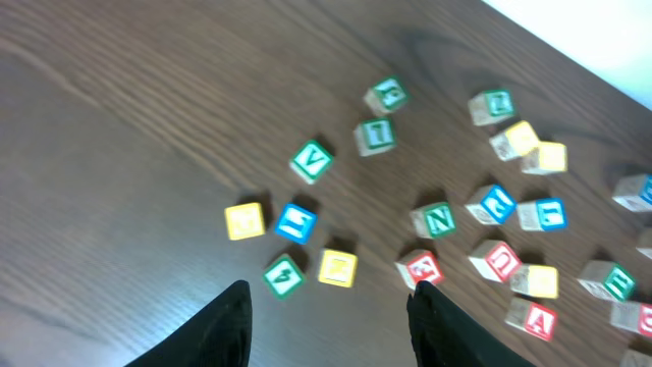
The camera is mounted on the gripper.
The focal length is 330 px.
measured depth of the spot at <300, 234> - 308 mm
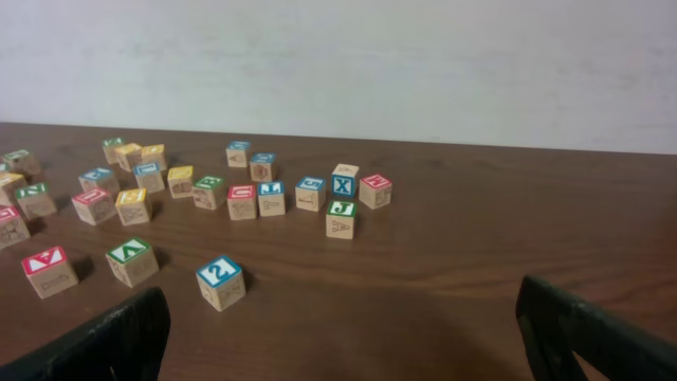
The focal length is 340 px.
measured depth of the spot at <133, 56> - 589 mm
